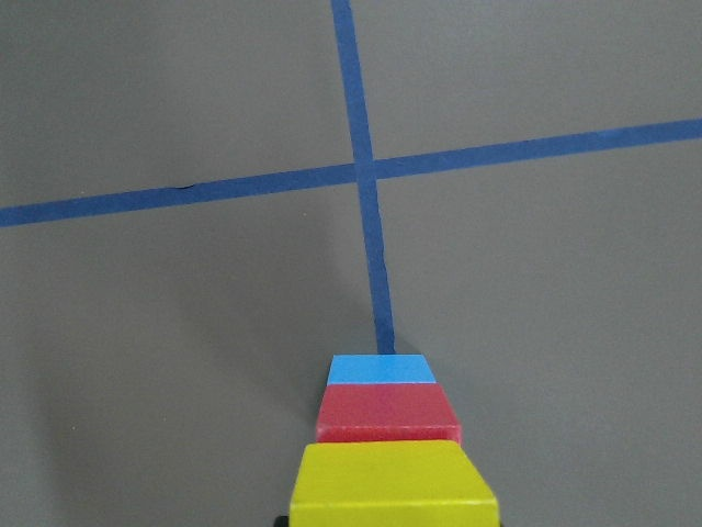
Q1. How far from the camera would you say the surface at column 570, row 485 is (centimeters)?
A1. 27.6 cm

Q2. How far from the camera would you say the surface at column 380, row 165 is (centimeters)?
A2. 26.7 cm

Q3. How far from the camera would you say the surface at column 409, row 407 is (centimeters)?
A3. 19.5 cm

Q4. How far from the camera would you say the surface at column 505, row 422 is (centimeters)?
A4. 27.4 cm

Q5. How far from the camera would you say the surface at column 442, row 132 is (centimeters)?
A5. 26.5 cm

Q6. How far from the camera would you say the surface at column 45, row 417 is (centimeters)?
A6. 27.7 cm

